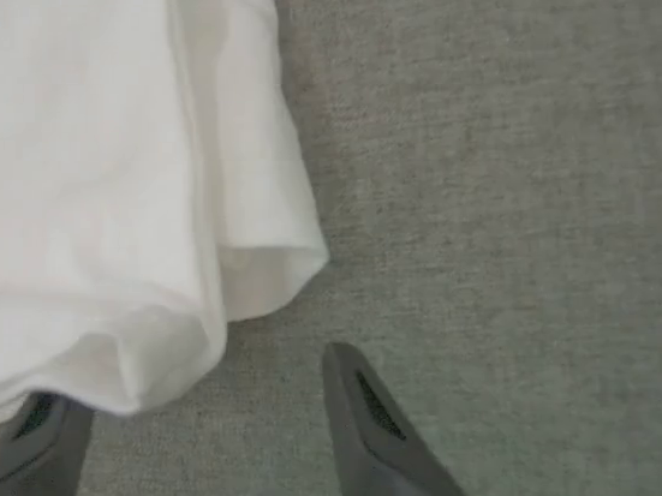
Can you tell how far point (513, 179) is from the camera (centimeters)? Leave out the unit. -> 12.4
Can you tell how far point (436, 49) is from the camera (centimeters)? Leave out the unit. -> 13.4
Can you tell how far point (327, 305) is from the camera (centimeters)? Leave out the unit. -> 12.6
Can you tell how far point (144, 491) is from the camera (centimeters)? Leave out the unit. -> 12.6
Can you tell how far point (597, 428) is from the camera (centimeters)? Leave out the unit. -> 11.5
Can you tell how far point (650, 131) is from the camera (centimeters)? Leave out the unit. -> 12.3
